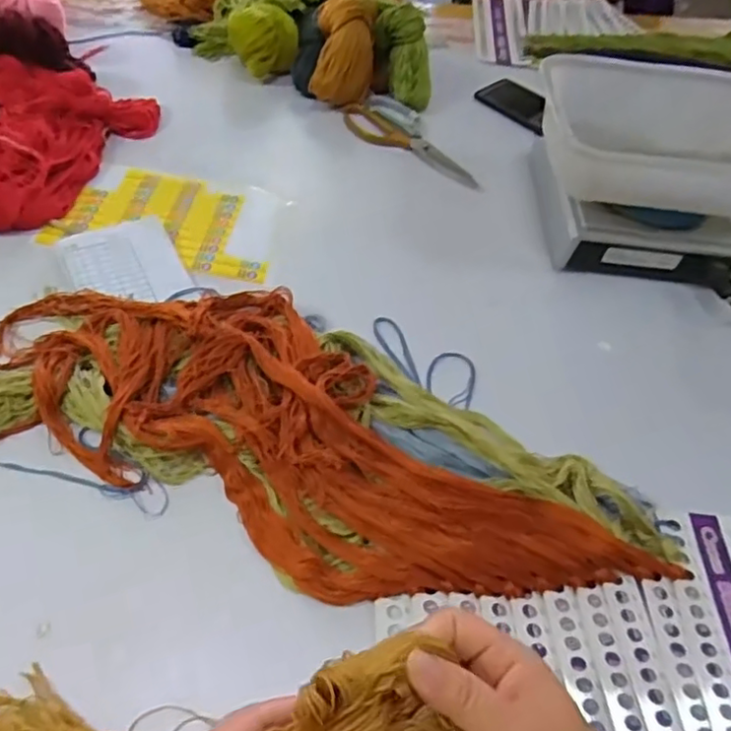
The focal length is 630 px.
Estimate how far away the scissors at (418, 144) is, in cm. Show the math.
Opposite edges: (338, 109), (473, 177)
Physical size parallel to the image plane ≈ 19.7 cm
Size in pixels = √((473 − 338)² + (177 − 109)²) = 151 px
Distance from the camera = focal length × physical size / size in pixels = 630 × 19.7 / 151 = 82.2 cm
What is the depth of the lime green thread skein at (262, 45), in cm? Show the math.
Opposite edges: (262, 0), (262, 81)
Physical size parallel to the image plane ≈ 11.4 cm
Size in pixels = 81 − 0 = 81 px
Distance from the camera = focal length × physical size / size in pixels = 630 × 11.4 / 81 = 88.7 cm
